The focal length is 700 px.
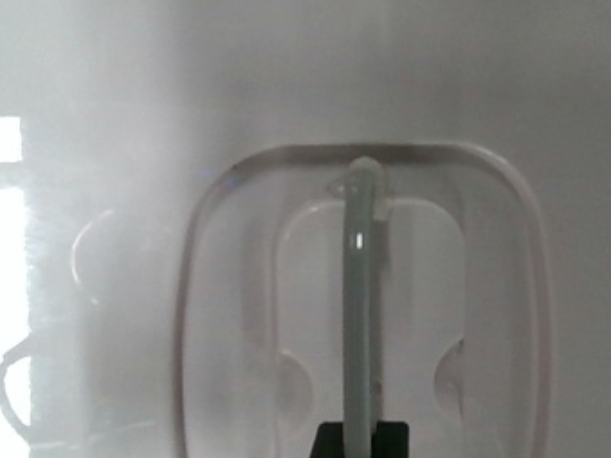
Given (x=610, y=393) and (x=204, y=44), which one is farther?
(x=610, y=393)

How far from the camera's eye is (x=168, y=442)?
18.1cm

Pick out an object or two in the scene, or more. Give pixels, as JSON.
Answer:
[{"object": "clear lid handle", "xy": [357, 300]}]

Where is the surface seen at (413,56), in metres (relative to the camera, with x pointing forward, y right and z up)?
(0.178, 0.028, 0.045)

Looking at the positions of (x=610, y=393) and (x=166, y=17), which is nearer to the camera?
(x=166, y=17)

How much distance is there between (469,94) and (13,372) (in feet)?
0.43

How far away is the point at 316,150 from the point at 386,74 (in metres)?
0.03

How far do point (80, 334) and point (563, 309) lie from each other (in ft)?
0.41

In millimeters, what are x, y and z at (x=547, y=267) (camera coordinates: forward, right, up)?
(188, 67, -11)

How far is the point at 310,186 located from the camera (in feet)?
0.59

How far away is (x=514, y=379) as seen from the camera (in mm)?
191

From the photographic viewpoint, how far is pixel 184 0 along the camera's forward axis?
0.559 ft

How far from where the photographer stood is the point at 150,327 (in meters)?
0.18

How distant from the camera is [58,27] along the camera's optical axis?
16.7 cm

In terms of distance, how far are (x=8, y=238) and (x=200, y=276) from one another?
0.145ft

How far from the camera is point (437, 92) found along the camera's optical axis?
0.18m

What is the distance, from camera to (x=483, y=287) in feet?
0.62
